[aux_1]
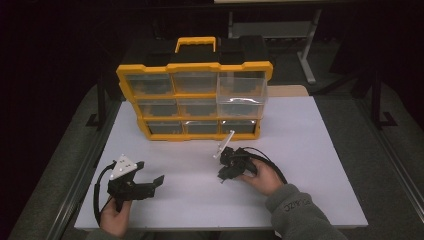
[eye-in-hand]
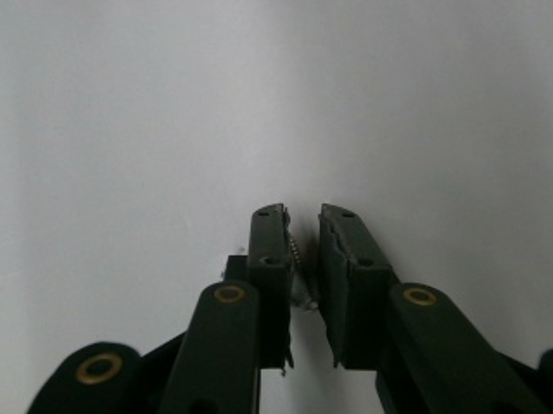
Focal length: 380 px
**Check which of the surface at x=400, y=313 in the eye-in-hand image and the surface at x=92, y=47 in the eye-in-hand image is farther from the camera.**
surface at x=92, y=47 in the eye-in-hand image

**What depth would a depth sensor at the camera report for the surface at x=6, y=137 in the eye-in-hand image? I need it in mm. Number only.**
127

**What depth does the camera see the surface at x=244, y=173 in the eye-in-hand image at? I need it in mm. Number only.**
117

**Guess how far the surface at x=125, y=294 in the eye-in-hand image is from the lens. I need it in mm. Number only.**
113

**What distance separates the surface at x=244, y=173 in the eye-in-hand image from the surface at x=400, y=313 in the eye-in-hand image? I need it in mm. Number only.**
68

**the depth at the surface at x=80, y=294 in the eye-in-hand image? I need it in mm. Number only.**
114

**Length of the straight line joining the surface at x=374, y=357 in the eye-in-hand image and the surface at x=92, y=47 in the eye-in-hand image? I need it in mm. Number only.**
134

